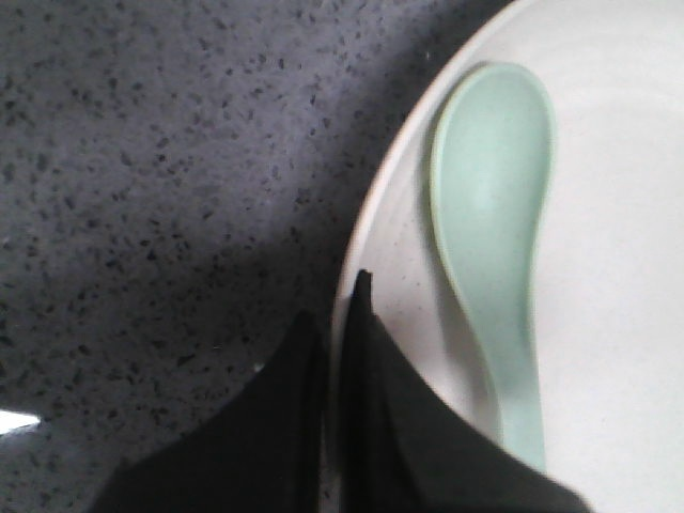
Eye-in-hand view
Input: farther from camera: the point at (590, 60) than the point at (20, 133)?
(A) Yes
(B) No
Output: A
Input: For the point at (4, 362) and the point at (302, 28), which is farther from the camera?
(A) the point at (4, 362)
(B) the point at (302, 28)
Output: B
Input: Estimate depth: the point at (605, 172).
(A) 54.8cm
(B) 9.6cm
(C) 30.7cm
(D) 17.2cm
Output: D
Input: What depth would a depth sensor at the camera report for the point at (460, 370)?
(A) 31.5cm
(B) 15.8cm
(C) 63.0cm
(D) 7.9cm
Output: B
Input: What's the camera depth reading for the point at (621, 344)?
(A) 17.9cm
(B) 10.2cm
Output: A
Input: need distance the point at (302, 28) to the point at (605, 172)
(A) 10.7cm
(B) 5.5cm
(C) 20.8cm
Output: A
